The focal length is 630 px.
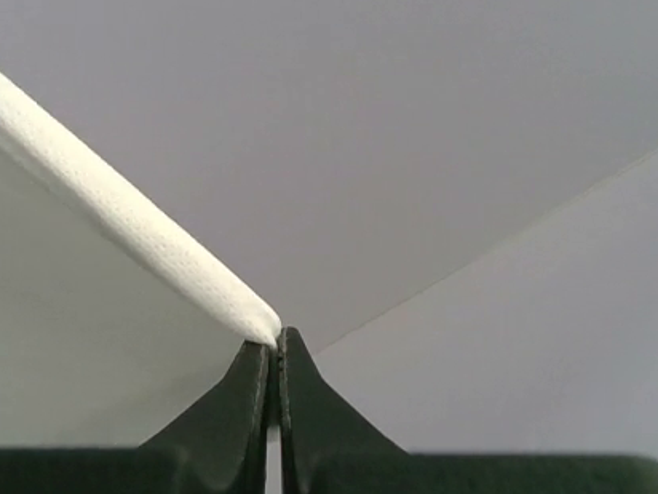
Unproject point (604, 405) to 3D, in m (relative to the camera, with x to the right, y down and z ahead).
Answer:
(0.192, 0.111, 0.450)

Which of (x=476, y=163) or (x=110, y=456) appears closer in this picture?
(x=110, y=456)

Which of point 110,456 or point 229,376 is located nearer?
point 110,456

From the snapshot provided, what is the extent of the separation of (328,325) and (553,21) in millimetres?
326

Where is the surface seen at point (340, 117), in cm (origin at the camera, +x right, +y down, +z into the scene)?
(0.8, -9.8, 48.3)

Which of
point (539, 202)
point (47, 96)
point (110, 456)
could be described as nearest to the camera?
point (110, 456)

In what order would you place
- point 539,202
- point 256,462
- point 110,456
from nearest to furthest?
point 110,456 → point 256,462 → point 539,202

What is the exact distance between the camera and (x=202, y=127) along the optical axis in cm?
47.8

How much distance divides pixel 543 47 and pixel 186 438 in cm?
45.0

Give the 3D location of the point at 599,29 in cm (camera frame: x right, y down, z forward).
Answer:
(19.0, -15.3, 45.8)

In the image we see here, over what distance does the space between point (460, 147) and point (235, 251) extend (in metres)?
0.208

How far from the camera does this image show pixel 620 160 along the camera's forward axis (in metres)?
0.529

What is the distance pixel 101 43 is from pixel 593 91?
0.363 meters

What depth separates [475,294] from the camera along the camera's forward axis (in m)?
0.563

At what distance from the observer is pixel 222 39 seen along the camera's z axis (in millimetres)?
440

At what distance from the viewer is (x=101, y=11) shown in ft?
1.380

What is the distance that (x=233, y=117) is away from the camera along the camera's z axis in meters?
0.476

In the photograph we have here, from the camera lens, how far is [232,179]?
1.666 feet

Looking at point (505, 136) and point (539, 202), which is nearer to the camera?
point (505, 136)

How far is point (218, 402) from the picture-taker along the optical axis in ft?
0.316

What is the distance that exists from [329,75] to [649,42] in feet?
0.752

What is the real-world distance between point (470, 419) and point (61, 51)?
411 millimetres

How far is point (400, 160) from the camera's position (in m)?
0.511
